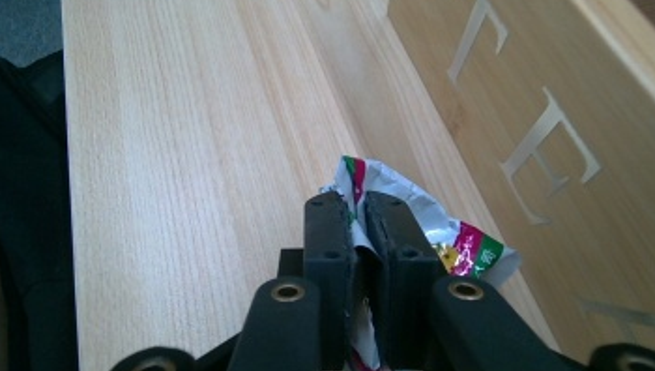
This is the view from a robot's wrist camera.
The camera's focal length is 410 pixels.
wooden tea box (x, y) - [558, 132]
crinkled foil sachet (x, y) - [466, 248]
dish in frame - No.
